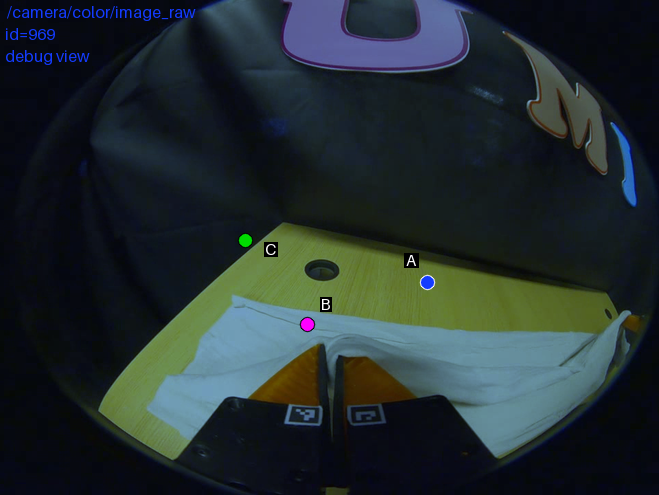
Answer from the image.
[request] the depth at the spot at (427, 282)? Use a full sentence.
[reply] The z-distance from the camera to the spot at (427, 282) is 321 mm.
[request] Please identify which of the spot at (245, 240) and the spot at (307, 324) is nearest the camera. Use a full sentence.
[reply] The nearer to the camera, of the spot at (245, 240) and the spot at (307, 324), is the spot at (307, 324).
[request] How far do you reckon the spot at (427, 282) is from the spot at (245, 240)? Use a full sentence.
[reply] Going straight from the spot at (427, 282) to the spot at (245, 240) covers 370 mm.
